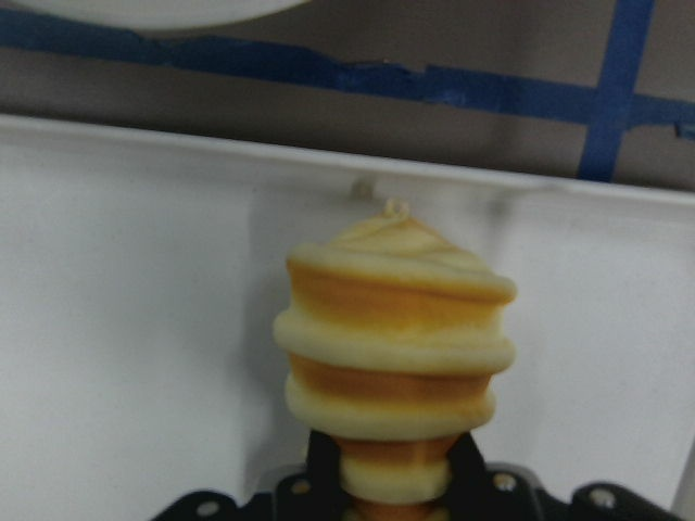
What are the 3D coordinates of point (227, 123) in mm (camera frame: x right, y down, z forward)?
(-35, -39, 144)

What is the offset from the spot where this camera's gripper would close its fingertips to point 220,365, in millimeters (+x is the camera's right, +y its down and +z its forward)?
(-53, -24, 3)

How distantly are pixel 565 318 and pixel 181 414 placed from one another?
0.127 meters

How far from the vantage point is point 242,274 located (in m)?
0.154

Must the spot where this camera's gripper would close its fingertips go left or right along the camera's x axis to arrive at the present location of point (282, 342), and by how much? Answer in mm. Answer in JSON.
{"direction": "left", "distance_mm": 28}

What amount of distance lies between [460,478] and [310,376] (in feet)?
0.145

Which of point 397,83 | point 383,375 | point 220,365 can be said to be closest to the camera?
point 383,375

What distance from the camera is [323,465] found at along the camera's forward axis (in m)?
0.124

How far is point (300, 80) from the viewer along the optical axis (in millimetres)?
140

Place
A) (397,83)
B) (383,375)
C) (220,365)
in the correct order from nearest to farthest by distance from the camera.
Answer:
(383,375) < (397,83) < (220,365)

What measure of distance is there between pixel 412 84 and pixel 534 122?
0.036 metres

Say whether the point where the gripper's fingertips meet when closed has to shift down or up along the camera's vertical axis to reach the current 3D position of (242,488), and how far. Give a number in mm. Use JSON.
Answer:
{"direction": "down", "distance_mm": 22}

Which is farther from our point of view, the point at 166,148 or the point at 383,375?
the point at 166,148

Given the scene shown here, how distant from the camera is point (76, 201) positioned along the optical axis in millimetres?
150

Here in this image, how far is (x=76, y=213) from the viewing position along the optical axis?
0.152 meters

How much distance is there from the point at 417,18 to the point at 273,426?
5.17 inches

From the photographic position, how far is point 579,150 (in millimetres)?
141

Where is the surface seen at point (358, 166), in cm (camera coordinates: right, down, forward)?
(0.3, -2.6, 13.9)

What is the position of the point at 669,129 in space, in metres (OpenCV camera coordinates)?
(0.088, -0.036, 0.138)

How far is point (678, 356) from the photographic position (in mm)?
154

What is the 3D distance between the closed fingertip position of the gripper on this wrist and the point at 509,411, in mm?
41

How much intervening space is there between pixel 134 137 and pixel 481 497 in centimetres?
12.6

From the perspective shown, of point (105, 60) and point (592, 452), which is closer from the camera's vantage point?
point (105, 60)

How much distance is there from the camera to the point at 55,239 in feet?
0.506

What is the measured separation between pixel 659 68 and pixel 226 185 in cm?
12.3

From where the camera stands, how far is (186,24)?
109mm
